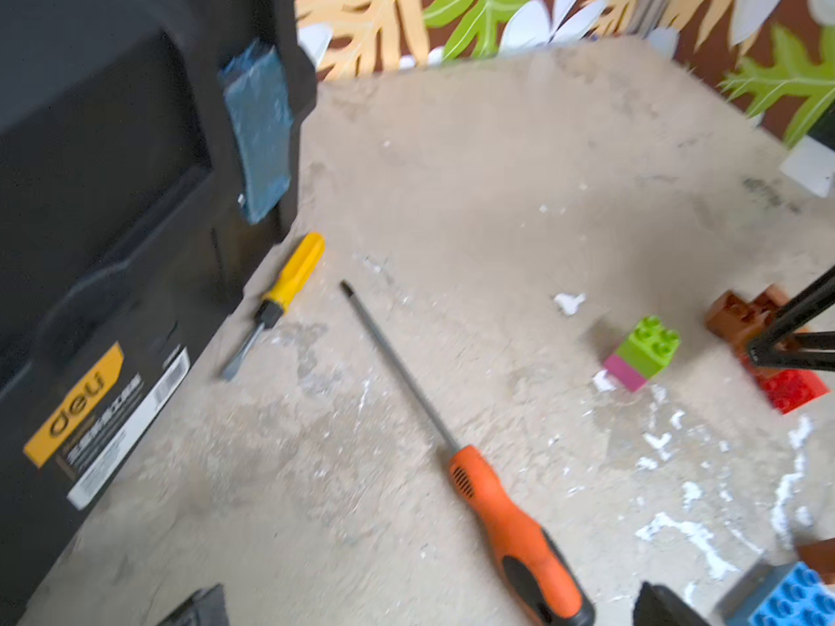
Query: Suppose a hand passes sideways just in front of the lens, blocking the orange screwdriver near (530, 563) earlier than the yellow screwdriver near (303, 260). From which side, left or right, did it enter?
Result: Right.
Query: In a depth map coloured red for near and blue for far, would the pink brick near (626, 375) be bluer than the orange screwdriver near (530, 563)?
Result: Yes.
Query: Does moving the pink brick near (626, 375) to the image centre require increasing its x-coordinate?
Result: No.
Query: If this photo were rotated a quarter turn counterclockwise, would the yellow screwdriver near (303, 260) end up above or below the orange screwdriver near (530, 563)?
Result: Below.
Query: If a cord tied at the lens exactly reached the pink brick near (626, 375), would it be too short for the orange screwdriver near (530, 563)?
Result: No.
